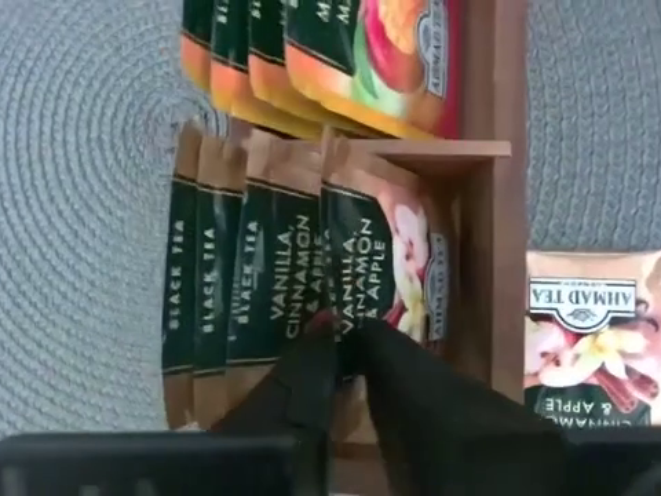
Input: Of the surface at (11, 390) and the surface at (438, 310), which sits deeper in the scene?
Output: The surface at (11, 390)
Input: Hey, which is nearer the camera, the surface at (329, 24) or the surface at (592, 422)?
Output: The surface at (329, 24)
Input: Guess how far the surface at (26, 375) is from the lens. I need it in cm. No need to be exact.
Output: 17 cm
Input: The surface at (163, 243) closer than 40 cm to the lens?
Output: Yes
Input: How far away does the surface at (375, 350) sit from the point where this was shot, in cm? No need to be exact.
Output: 9 cm
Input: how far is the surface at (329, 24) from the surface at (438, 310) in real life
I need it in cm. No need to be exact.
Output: 7 cm
